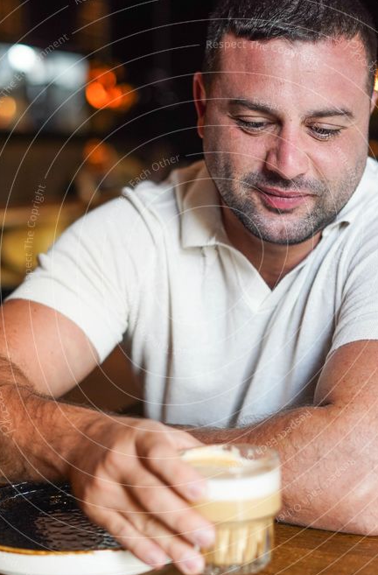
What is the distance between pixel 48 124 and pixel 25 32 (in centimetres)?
36

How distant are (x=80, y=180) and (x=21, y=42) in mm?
571

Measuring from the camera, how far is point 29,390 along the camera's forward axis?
0.76 metres

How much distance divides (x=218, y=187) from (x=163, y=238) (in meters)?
0.11

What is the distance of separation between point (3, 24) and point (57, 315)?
244cm

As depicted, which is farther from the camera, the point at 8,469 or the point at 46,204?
the point at 46,204

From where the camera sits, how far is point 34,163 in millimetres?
3557

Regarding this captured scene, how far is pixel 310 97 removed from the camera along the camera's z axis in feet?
2.51

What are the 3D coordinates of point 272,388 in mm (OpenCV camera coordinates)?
(91, 109, 905)

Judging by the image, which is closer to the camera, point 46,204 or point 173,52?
point 46,204

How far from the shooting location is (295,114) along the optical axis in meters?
0.77

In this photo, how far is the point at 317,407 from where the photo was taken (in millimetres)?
672

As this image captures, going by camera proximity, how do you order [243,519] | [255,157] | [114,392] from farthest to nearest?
[114,392], [255,157], [243,519]

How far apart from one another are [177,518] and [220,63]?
0.51 meters

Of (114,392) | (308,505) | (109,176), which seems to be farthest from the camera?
(109,176)

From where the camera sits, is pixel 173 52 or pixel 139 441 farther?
pixel 173 52

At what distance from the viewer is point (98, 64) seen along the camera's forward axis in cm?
341

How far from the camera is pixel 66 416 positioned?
645 mm

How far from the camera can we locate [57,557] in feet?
1.66

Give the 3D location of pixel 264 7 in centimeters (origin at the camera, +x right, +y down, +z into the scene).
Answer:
(7, -27, 80)

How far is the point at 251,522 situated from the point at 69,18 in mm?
3282

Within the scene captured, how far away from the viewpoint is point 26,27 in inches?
127

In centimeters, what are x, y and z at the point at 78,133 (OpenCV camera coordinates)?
(-47, -66, 357)
